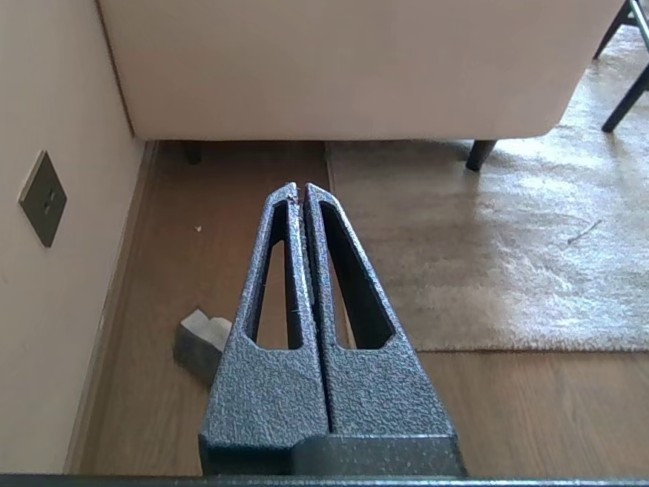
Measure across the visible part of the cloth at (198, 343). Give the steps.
Real span ≈ 10.3 cm
Edges: (188, 372), (208, 316)
Span in the image = √((208 - 188)² + (372 - 316)²) = 59 px
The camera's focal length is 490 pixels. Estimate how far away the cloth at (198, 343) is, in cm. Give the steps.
Depth = focal length · real span / span in the image = 490 · 10.3 / 59 = 85.5 cm
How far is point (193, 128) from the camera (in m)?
0.935
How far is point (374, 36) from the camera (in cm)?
79.1
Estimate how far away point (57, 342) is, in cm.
60.1
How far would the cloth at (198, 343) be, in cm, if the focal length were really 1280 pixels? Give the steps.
Depth = focal length · real span / span in the image = 1280 · 10.3 / 59 = 223.5 cm
